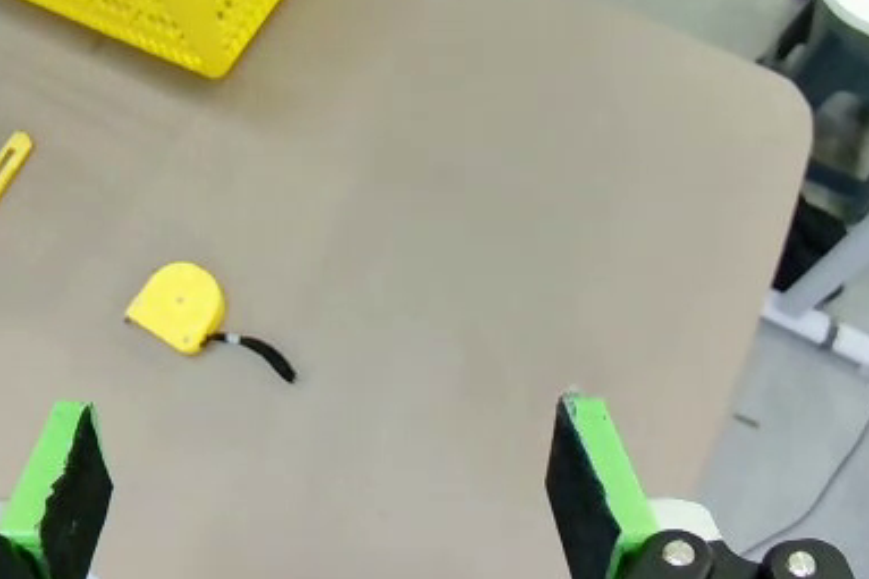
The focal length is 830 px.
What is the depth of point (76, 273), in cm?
61.2
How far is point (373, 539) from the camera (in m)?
0.50
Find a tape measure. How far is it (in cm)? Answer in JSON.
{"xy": [180, 305], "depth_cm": 56.8}
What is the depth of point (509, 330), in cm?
55.4
